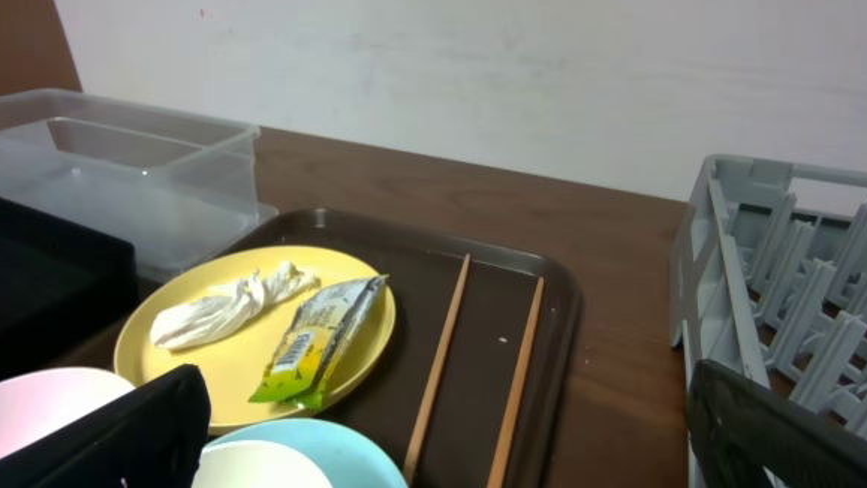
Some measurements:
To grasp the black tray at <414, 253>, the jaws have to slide left.
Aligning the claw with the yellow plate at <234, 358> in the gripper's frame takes 5.5 inches to the left and 5.8 inches down.
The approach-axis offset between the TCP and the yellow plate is 7.5 inches.
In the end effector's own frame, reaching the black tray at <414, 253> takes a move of 0.9 inches to the left, 5.4 inches down and 12.9 inches forward.
